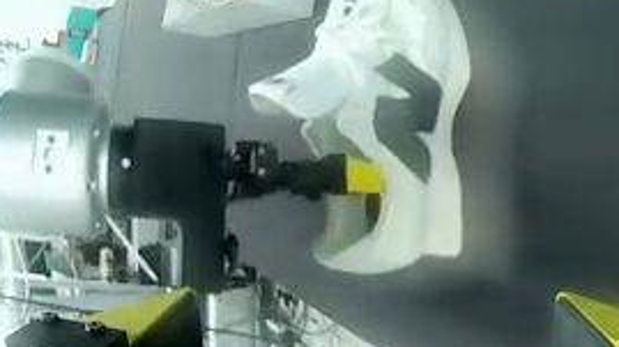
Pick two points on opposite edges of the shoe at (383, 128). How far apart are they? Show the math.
Real size ≈ 24.0 cm
Edges: (332, 4), (437, 256)
Size in the image = √((437 − 332)² + (256 − 4)²) = 273 px
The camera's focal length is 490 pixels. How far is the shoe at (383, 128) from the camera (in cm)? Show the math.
Depth = focal length × real size ÷ size in the image = 490 × 24.0 ÷ 273 = 43.1 cm
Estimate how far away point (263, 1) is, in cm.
57.2
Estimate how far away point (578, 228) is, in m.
0.332
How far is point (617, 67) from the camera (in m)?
0.316
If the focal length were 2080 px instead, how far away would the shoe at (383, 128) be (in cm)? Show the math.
Depth = focal length × real size ÷ size in the image = 2080 × 24.0 ÷ 273 = 182.9 cm
